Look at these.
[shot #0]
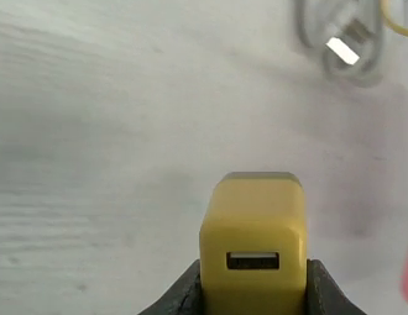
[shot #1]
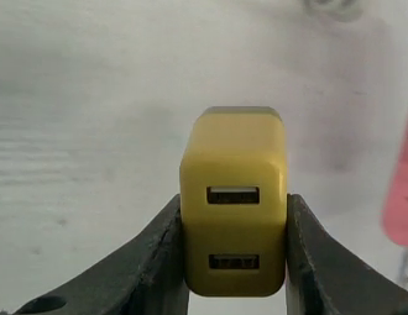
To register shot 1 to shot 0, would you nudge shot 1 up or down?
down

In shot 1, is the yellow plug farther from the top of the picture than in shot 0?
no

